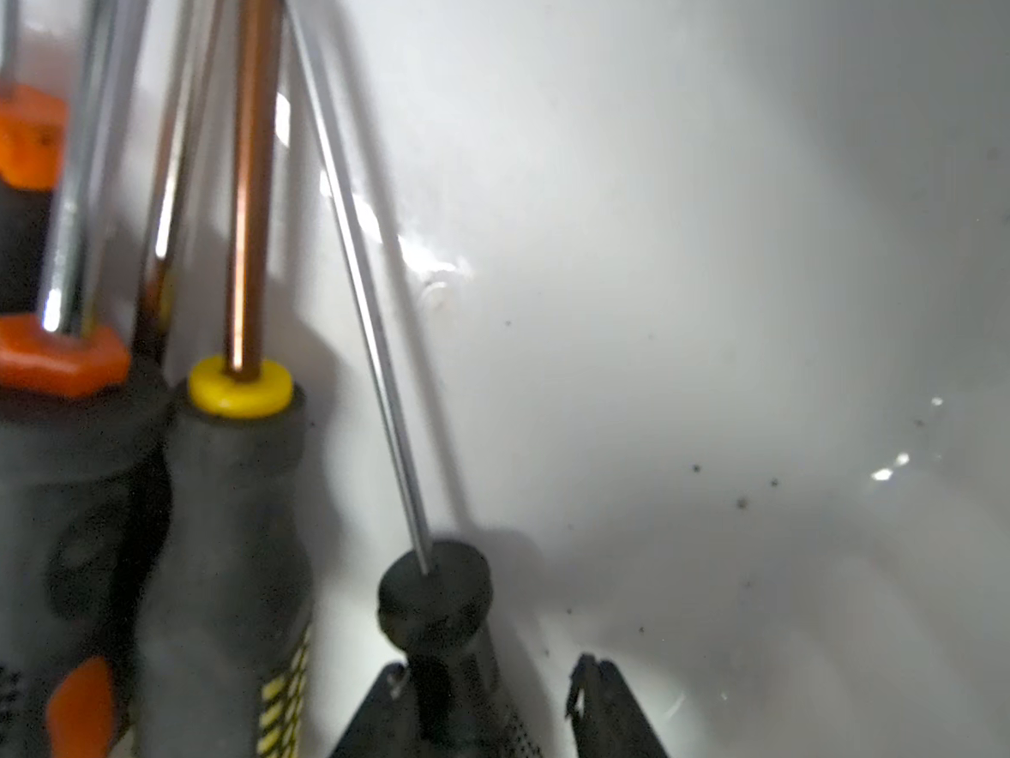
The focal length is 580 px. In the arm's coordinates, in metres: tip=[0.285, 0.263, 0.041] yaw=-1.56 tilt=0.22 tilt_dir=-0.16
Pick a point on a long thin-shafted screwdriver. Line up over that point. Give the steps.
Long thin-shafted screwdriver: at (224, 631)
Going straight down, the gripper lands at: (493, 653)
Gap right in the picture ≈ -0.040 m
Gap up in the picture ≈ 0.017 m
Picture right, in the arm's axes = (cos(yaw), sin(yaw)) = (cos(-1.56), sin(-1.56)) = (0.011, -1.000)
Picture up, in the arm's axes = (-sin(yaw), cos(yaw)) = (1.000, 0.011)
Move = gap right × picture right + gap up × picture up = -0.040 × (0.011, -1.000) + 0.017 × (1.000, 0.011) = (0.017, 0.040) m
New position = tip + move = (0.285, 0.263) + (0.017, 0.040) = (0.302, 0.303) m
Distance to move = √(0.017² + 0.040²) = 0.043 m
Lined up already (within 0.02 m)? 0.043 ≥ 0.02, so no
